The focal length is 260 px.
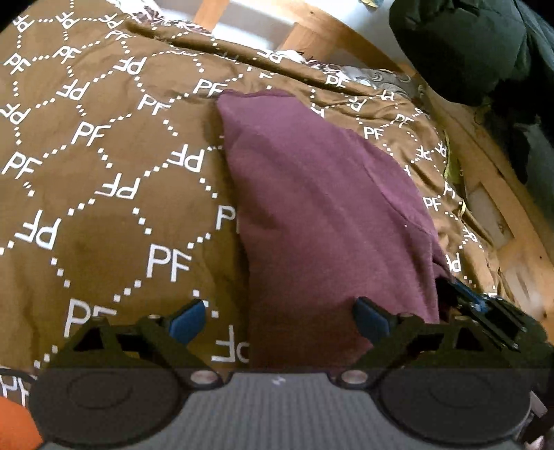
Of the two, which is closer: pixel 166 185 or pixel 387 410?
pixel 387 410

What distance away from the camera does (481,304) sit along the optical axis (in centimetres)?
19.2

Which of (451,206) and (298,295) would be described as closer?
(298,295)

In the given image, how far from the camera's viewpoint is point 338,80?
1.025 feet

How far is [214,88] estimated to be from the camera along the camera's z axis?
0.240m

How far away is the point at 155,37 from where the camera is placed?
0.235 meters

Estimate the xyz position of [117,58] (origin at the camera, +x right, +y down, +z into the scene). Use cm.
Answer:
(-18.3, -20.4, 19.0)

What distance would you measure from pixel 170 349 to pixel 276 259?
0.356ft

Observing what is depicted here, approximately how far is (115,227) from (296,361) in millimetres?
151

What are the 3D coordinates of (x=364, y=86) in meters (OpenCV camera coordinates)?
(0.128, -0.237, 0.329)

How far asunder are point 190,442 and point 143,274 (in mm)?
140

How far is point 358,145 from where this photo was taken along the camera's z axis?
0.264 meters

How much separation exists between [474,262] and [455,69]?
301mm

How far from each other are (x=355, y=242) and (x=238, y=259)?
8.9cm

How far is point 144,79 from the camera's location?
208mm

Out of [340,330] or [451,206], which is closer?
[340,330]

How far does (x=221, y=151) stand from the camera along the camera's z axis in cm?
23.8

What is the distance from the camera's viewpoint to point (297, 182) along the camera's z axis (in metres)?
0.198

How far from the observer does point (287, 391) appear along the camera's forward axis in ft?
0.178

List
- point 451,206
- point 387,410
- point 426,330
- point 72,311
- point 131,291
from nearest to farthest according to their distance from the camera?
point 387,410
point 426,330
point 72,311
point 131,291
point 451,206

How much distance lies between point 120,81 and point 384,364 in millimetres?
314

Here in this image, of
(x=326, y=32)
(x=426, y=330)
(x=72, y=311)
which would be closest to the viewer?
(x=426, y=330)

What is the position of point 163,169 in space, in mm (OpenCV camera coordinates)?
(-99, -60, 196)
